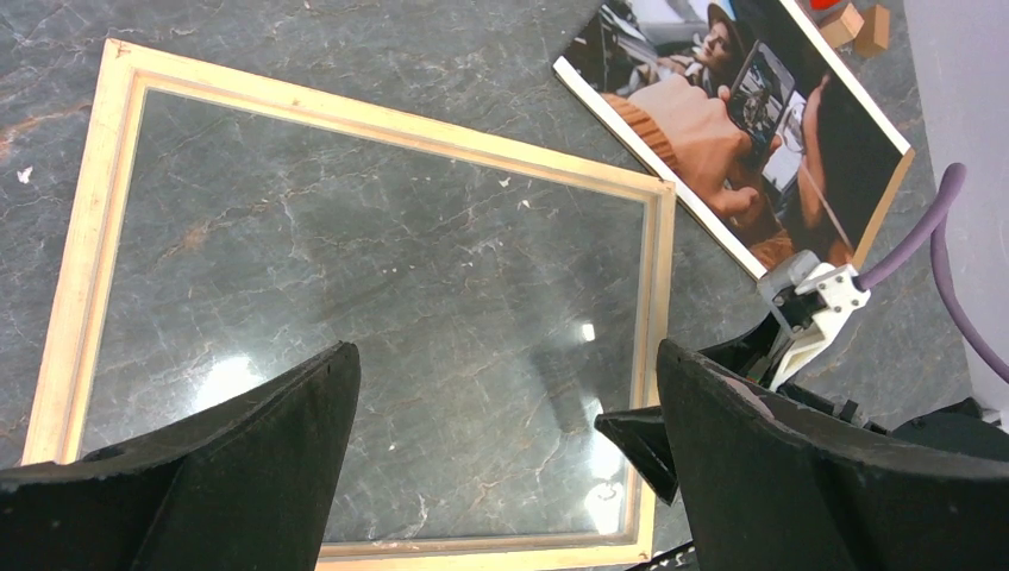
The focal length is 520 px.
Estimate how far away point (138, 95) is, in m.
0.33
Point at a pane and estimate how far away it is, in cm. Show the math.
Location: (313, 237)
Edge pixels: (112, 286), (627, 404)
Apparent size = sqrt((627 - 112)^2 + (404 - 286)^2) = 528 px
Physical size ≈ 39.6 cm
Depth = focal length * physical size / apparent size = 520 * 39.6 / 528 = 39.0 cm
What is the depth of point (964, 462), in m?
0.07
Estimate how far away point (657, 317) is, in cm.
47.8
